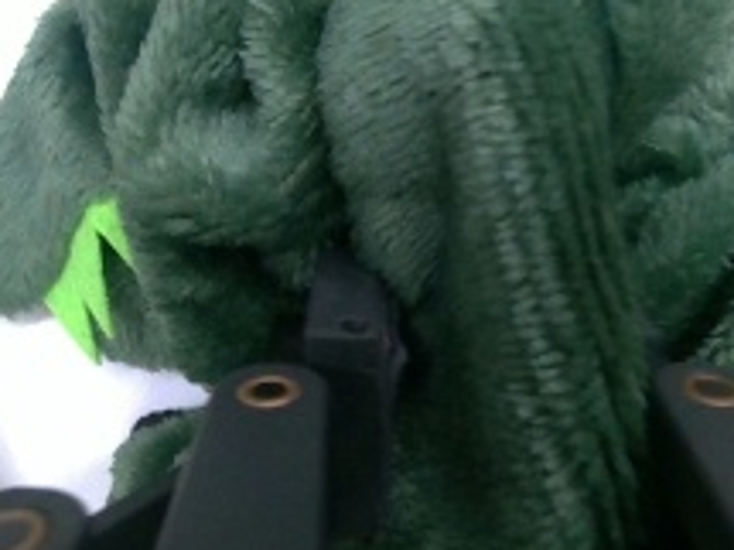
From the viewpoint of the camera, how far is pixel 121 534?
6.5 centimetres

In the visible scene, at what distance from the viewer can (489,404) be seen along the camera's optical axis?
7.5 cm

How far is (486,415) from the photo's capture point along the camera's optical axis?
2.95 inches

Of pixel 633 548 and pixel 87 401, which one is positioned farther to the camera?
pixel 87 401

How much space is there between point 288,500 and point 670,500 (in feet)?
0.12

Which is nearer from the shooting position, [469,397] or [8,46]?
[469,397]

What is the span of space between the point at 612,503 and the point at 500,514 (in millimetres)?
11

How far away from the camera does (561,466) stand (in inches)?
2.81

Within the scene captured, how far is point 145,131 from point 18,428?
3.06 inches

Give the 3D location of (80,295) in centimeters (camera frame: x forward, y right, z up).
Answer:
(10.4, -4.0, -0.3)

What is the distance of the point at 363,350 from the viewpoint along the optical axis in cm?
7.6

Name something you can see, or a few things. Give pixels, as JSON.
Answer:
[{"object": "plush toy", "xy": [469, 80]}]

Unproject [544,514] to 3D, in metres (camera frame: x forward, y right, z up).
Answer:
(0.072, 0.017, -0.023)

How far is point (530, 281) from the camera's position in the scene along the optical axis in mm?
72

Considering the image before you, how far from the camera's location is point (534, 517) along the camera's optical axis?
0.07 m

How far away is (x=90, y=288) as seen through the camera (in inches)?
4.03

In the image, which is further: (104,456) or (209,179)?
(104,456)
